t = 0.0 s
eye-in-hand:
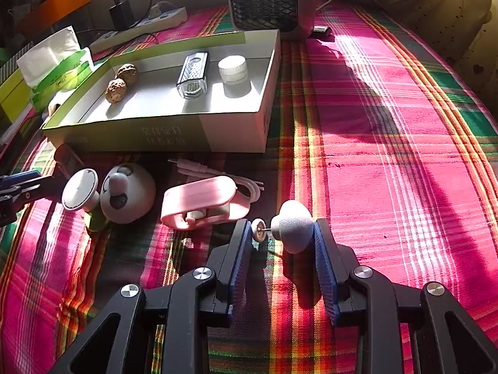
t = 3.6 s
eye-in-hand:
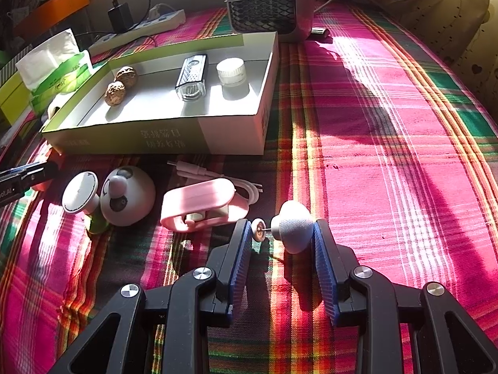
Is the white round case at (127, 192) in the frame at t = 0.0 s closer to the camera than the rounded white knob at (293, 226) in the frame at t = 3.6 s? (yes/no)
no

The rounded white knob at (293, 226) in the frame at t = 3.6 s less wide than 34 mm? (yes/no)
yes

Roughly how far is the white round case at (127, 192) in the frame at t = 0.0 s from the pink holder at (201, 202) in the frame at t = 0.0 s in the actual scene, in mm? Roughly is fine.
58

